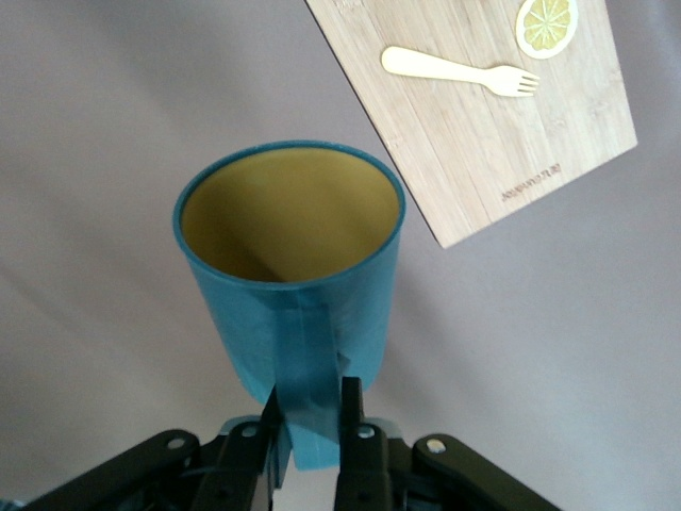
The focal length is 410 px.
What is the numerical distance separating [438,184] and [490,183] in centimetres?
5.8

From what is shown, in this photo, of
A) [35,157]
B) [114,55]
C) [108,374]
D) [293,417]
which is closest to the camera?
[293,417]

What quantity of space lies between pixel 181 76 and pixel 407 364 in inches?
17.79

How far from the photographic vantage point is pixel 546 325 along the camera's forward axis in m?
0.570

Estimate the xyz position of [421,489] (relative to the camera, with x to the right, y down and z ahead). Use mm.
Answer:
(20, 59, 106)

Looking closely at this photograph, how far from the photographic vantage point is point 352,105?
42.1 centimetres

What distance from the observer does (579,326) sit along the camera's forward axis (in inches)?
22.63

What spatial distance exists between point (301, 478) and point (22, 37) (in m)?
0.689

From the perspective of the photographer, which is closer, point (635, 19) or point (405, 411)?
point (635, 19)

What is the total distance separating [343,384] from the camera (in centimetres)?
15.3

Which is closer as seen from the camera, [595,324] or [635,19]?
[635,19]

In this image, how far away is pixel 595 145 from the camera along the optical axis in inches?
17.59

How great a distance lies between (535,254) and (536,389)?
9.42 inches

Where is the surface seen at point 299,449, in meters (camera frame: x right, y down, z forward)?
(-0.015, 0.065, 0.141)

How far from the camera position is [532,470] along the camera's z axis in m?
0.722

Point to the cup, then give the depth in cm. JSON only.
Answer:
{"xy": [289, 289], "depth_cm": 12.1}

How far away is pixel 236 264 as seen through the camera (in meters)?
0.184

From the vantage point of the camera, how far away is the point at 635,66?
41.5 cm
